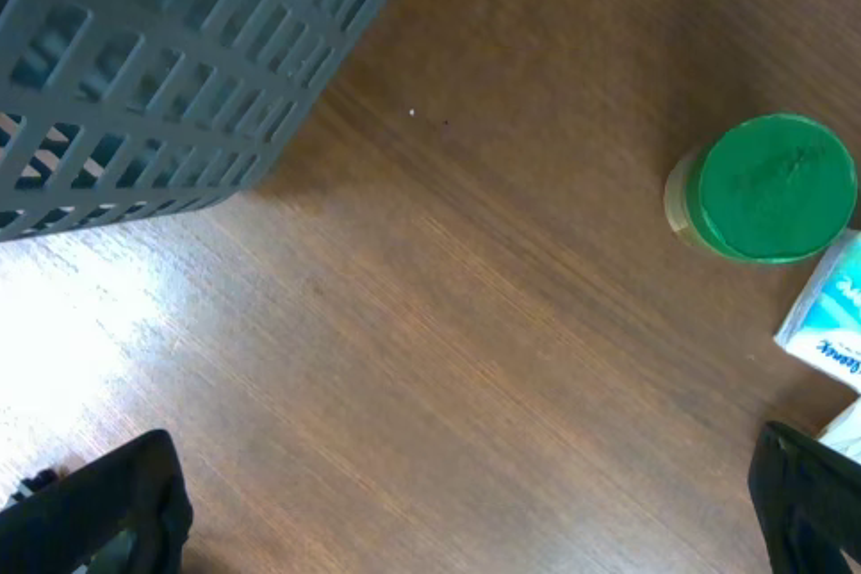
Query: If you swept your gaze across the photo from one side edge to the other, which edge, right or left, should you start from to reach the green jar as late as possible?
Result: Left
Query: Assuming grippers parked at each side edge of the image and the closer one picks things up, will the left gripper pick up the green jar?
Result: No
